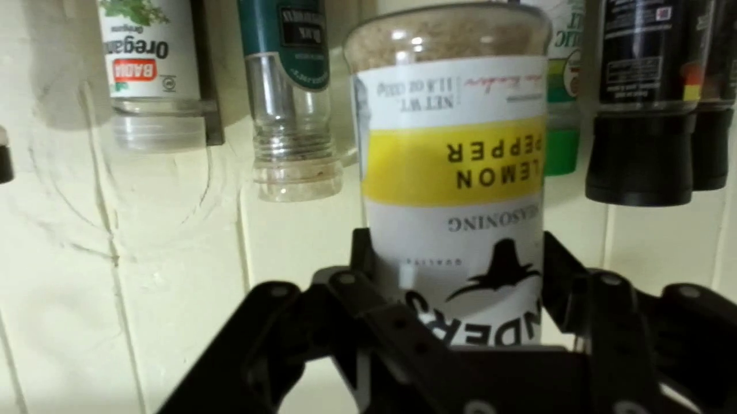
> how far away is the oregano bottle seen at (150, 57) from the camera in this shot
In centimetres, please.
20.0 cm.
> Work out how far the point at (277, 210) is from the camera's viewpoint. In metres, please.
0.273 m.
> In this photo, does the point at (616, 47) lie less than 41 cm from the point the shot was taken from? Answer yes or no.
Yes.
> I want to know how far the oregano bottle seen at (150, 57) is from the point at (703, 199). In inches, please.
13.2 in.
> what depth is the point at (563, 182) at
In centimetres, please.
27.1 cm.
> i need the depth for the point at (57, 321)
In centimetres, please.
28.9 cm.
